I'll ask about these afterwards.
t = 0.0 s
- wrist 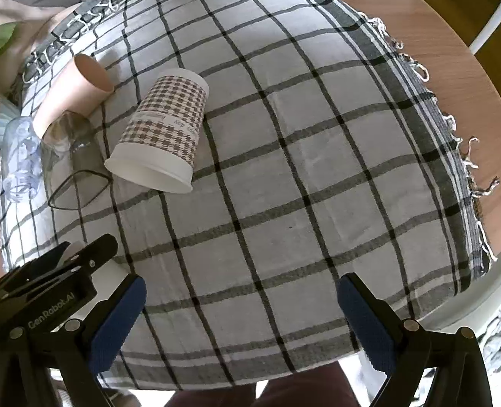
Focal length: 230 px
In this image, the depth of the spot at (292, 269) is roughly 18.3 cm.
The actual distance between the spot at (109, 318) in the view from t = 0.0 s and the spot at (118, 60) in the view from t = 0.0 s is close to 32.8 cm.
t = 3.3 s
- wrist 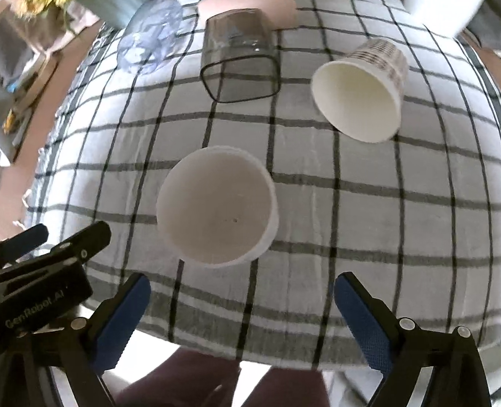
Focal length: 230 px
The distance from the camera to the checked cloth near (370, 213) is 16.9 cm.
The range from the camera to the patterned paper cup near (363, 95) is 14.9 cm.
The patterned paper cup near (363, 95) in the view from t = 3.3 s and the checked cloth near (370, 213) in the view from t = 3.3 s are 9.1 cm apart.
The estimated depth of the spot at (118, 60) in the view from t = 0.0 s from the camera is 24.5 cm.
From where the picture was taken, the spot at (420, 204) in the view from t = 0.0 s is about 17.1 cm away.
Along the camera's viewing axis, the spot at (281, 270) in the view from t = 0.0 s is 18.4 cm out.
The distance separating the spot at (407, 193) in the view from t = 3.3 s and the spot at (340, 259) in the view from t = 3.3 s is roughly 8.2 cm.
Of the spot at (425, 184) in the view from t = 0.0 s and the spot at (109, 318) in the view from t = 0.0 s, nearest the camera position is the spot at (109, 318) in the view from t = 0.0 s.
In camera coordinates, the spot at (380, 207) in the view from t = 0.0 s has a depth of 17.7 cm.
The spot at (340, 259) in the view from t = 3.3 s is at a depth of 16.5 cm.
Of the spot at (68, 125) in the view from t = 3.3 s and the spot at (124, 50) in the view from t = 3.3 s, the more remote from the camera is the spot at (68, 125) in the view from t = 3.3 s.
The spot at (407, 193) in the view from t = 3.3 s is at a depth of 16.6 cm.
